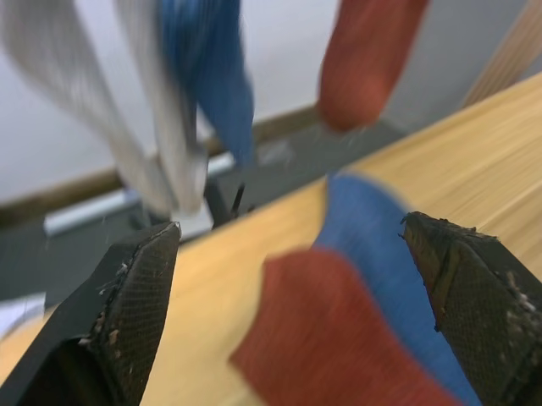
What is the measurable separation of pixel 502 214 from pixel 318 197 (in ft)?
0.455

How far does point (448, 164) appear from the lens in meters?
0.276

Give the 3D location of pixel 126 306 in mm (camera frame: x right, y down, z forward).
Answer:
(-28, 21, 65)

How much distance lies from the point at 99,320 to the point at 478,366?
77 millimetres

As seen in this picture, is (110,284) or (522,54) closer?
(110,284)

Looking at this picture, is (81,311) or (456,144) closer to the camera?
(81,311)

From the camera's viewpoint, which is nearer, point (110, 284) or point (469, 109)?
point (110, 284)

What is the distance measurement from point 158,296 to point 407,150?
0.256 metres

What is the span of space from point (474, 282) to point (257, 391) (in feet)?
0.452

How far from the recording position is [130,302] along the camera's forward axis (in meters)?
0.067

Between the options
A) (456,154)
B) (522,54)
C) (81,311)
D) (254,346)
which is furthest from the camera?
(522,54)

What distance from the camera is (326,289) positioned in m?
0.204

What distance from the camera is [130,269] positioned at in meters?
0.068

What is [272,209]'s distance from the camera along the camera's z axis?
24.7 centimetres

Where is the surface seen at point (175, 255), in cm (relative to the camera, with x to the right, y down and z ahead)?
(-2.8, 1.7, 10.0)

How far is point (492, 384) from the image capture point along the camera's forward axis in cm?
6.6

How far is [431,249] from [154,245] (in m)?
0.071

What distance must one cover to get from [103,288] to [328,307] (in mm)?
157

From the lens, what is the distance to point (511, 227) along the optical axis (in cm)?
24.0

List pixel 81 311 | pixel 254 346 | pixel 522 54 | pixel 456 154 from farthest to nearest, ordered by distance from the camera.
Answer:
pixel 522 54
pixel 456 154
pixel 254 346
pixel 81 311

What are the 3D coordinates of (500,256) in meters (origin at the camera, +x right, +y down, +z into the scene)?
(0.049, 0.012, 0.070)

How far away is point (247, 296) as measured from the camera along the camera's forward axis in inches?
8.14

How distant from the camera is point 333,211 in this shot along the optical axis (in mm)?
244
